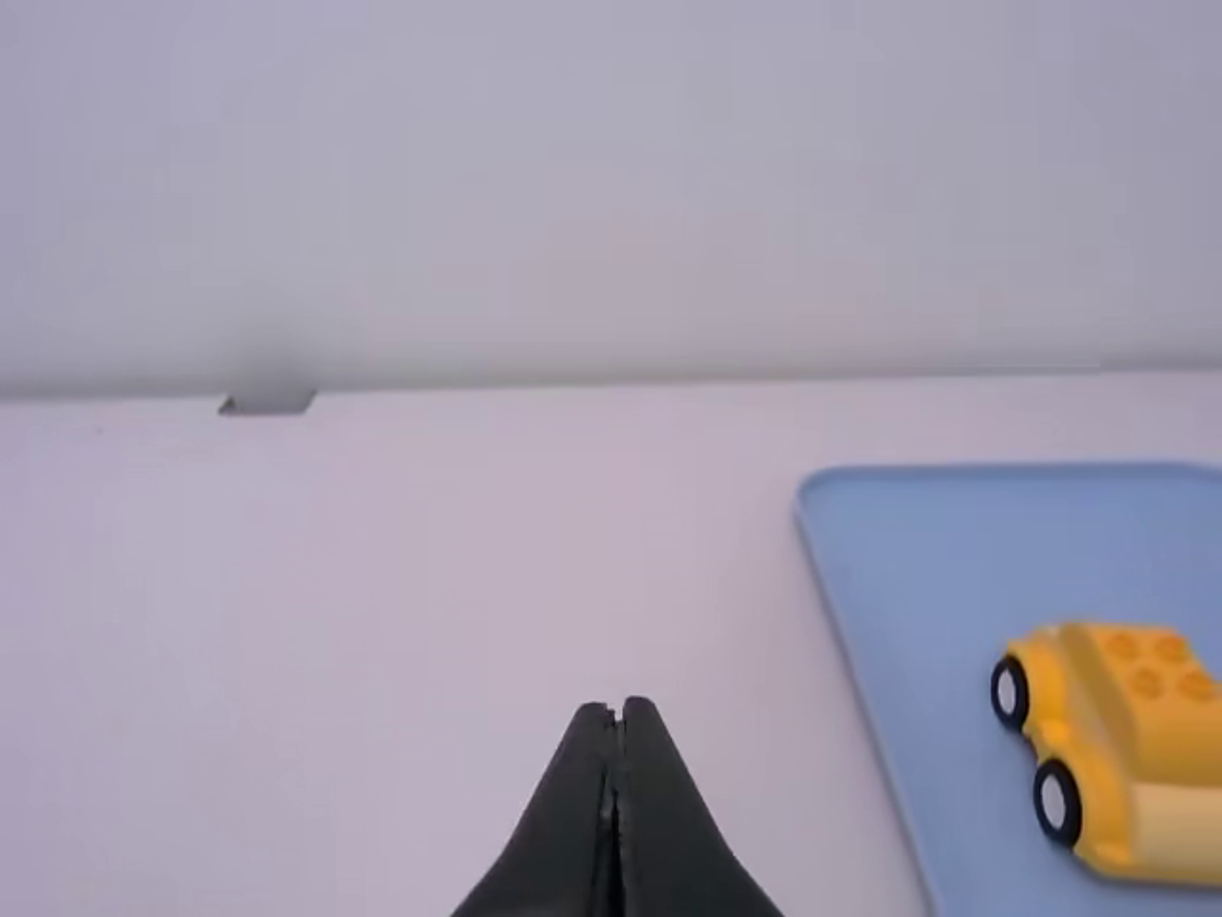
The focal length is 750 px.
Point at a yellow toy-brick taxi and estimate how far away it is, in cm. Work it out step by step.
Position in the image: (1117, 707)
Endpoints: (1106, 625), (1106, 874)
Size in the image = 874 - 625 = 249 px
Real size: about 8.7 cm
Distance from the camera = focal length * real size / size in the image = 750 * 8.7 / 249 = 26.2 cm
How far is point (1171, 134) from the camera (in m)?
0.51
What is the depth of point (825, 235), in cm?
54.5
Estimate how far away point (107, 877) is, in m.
0.27
